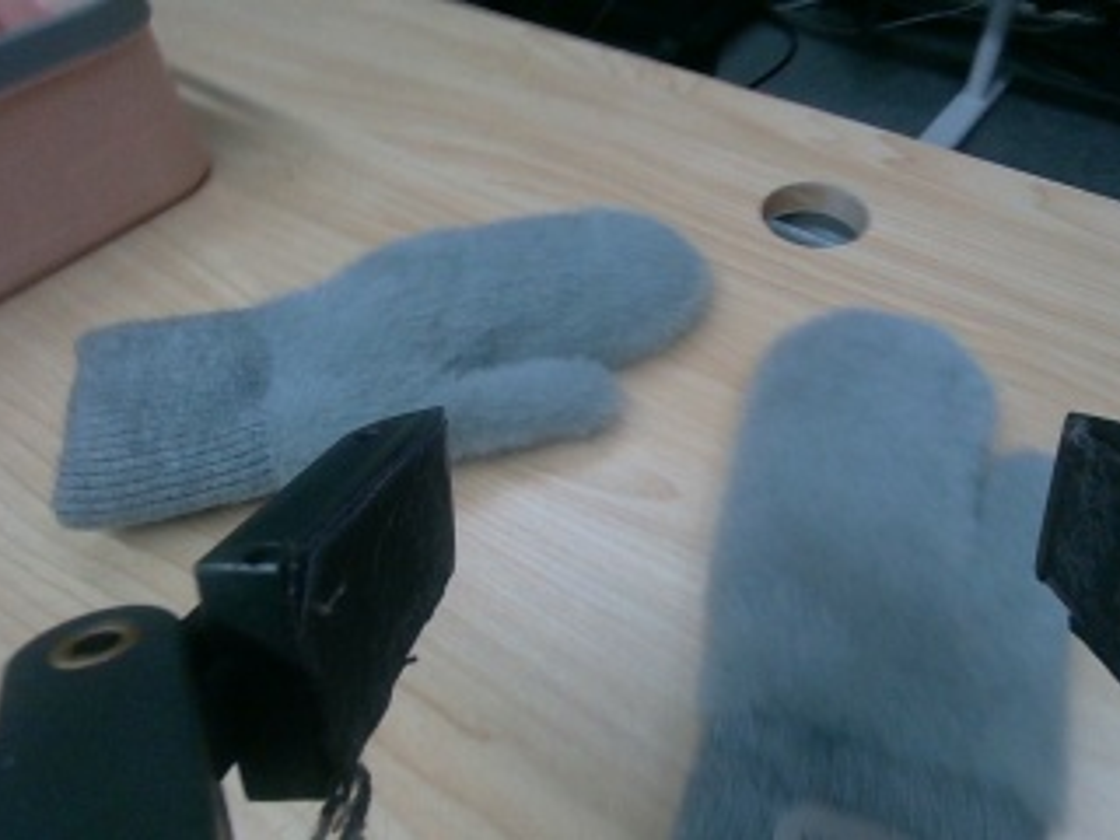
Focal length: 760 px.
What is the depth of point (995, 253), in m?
0.34
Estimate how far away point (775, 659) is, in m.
0.19
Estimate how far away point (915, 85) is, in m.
1.62
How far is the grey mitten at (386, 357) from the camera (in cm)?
25.4
